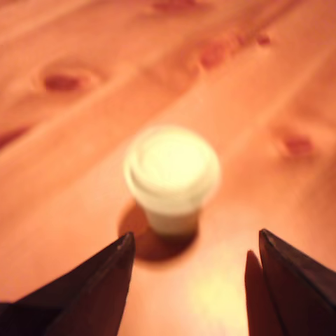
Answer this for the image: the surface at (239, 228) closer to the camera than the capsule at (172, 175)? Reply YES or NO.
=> NO
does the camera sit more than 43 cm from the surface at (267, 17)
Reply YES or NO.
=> NO
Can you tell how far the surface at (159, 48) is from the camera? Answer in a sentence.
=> The camera is separated from the surface at (159, 48) by 23.5 cm.
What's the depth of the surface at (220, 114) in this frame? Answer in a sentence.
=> From the lens, the surface at (220, 114) is about 19.2 cm away.
